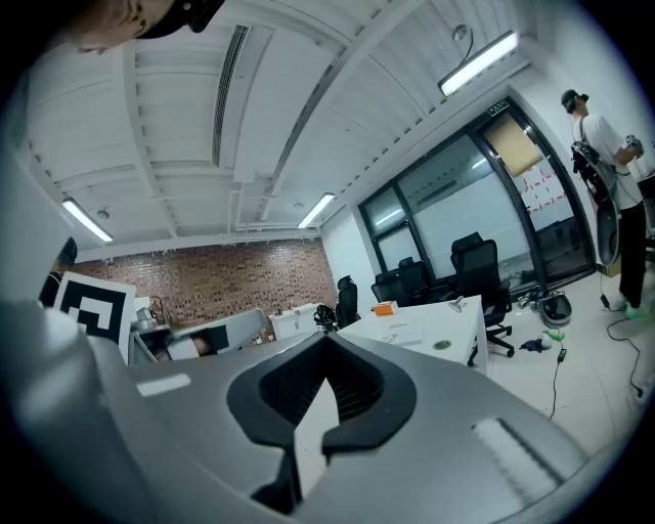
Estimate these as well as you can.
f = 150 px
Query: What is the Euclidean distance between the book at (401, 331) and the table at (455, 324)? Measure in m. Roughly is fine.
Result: 0.25
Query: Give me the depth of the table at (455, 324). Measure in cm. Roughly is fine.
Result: 49
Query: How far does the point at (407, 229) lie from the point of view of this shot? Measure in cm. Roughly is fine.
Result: 260
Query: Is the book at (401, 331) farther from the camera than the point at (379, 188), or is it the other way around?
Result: point at (379, 188)
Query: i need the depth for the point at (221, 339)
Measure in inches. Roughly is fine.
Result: 4
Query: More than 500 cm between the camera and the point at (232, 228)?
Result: No
